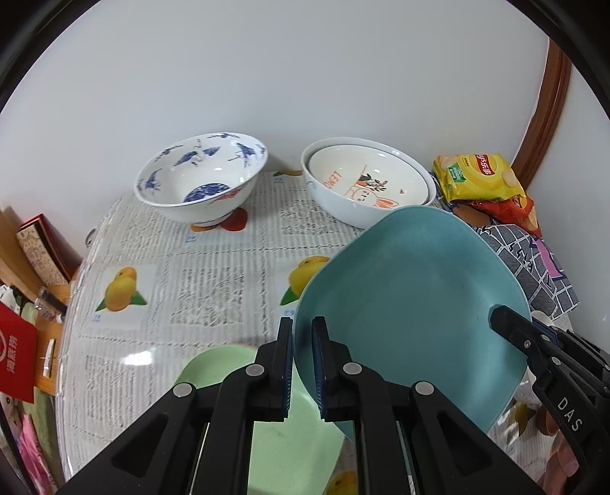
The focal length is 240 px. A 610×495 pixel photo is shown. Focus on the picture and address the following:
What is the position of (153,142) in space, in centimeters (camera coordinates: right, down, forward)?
(-25.3, -20.9, 30.1)

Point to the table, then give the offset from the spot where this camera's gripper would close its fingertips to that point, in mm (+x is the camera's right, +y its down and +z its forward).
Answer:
[214,282], offset (-98, -15, 121)

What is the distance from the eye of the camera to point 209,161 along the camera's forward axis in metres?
0.328

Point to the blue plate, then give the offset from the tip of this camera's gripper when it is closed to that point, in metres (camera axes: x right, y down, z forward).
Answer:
[412, 301], offset (0.071, -0.012, 0.006)

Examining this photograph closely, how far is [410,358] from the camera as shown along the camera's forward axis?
0.408 ft

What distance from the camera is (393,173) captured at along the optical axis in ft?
1.146

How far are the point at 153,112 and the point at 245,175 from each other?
0.201 metres

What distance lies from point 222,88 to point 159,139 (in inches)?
5.36

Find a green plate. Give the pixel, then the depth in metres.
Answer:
(282,427), 0.164 metres

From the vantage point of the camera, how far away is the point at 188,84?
0.801 ft

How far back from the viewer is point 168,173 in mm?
295

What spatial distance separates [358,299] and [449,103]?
0.452 meters

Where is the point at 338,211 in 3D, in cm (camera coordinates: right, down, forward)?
(4.4, -6.3, 27.2)

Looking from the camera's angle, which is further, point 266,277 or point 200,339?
point 266,277

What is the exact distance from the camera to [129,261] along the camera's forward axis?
10.15 inches

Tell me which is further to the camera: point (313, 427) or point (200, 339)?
point (200, 339)

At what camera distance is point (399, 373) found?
12.1cm

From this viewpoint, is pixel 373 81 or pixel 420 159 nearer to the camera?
pixel 373 81

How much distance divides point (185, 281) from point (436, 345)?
10.02 inches

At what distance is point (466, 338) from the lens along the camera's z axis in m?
0.126
